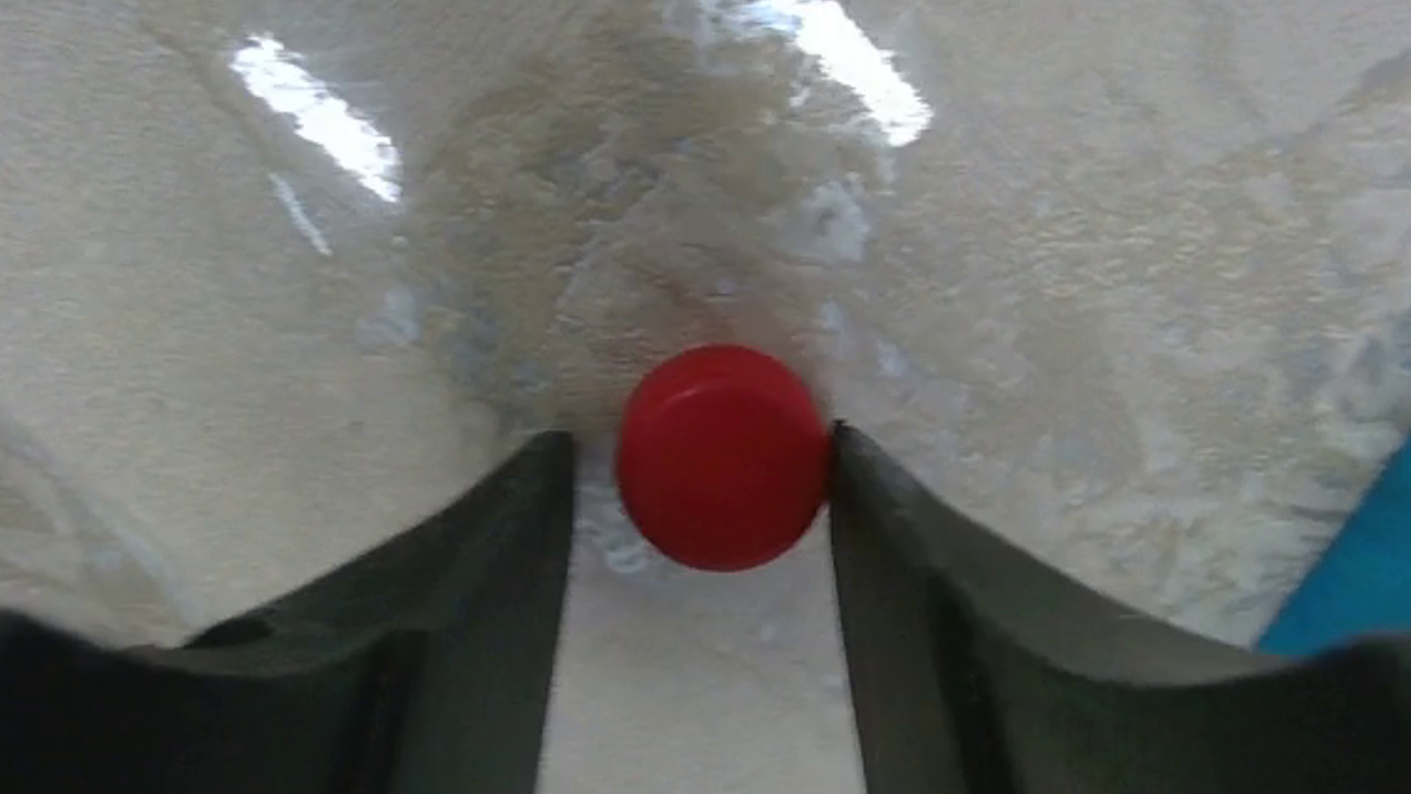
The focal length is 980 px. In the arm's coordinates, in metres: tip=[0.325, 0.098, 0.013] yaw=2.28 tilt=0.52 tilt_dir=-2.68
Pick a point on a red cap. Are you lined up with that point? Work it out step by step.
Red cap: at (722, 429)
Going straight down, the gripper lands at: (692, 448)
Error right in the picture ≈ 0.003 m
Error up in the picture ≈ 0.008 m
Picture right, in the arm's axes = (cos(yaw), sin(yaw)) = (cos(2.28), sin(2.28)) = (-0.651, 0.759)
Picture up, in the arm's axes = (-sin(yaw), cos(yaw)) = (-0.759, -0.651)
Move = error right · picture right + error up · picture up = 0.003 · (-0.651, 0.759) + 0.008 · (-0.759, -0.651) = (-0.008, -0.003) m
Target = tip + move = (0.325, 0.098) + (-0.008, -0.003) = (0.317, 0.095) m
Distance to move = √((-0.008)² + (-0.003)²) = 0.009 m
Lined up (within 0.02 m)? 0.009 < 0.02, so yes
